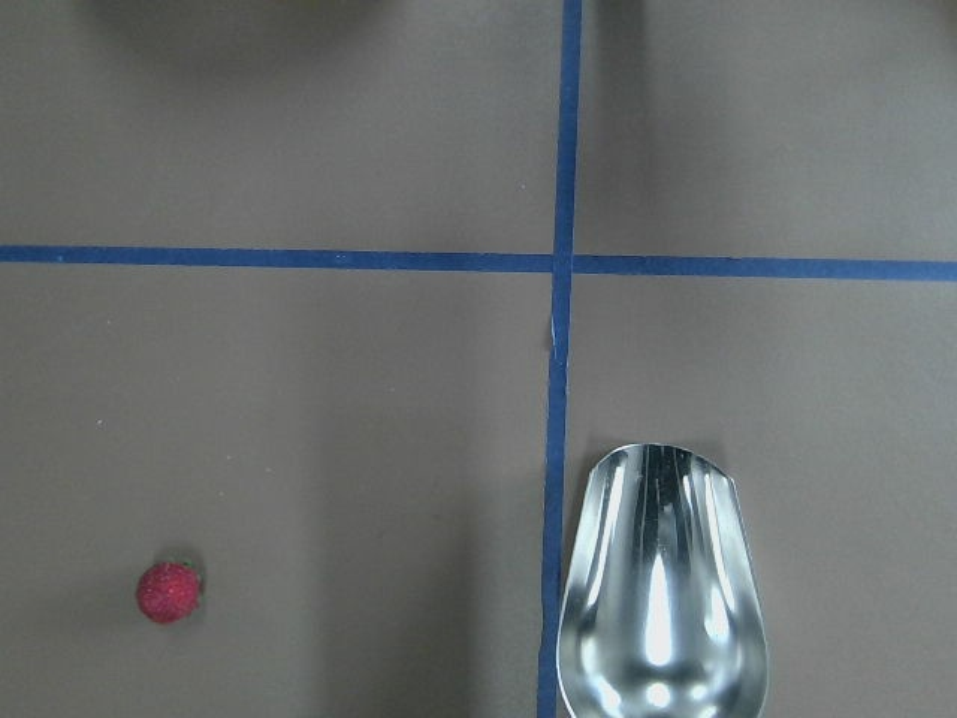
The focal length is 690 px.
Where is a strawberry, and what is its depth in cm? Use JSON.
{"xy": [166, 591], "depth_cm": 36.2}
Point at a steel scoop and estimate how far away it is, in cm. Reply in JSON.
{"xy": [658, 597], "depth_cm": 33.9}
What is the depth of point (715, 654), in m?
0.332
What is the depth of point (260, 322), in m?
0.385
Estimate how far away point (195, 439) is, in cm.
38.7
